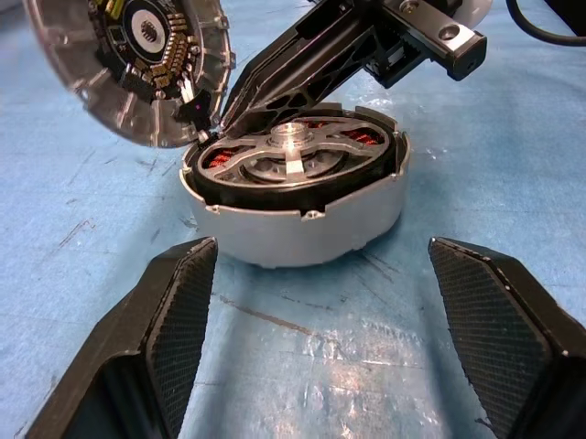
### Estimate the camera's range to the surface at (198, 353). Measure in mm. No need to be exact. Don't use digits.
Ninety-one millimetres

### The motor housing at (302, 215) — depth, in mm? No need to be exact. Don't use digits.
One hundred twenty-three millimetres

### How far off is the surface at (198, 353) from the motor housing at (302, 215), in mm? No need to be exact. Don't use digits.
Fifty-five millimetres

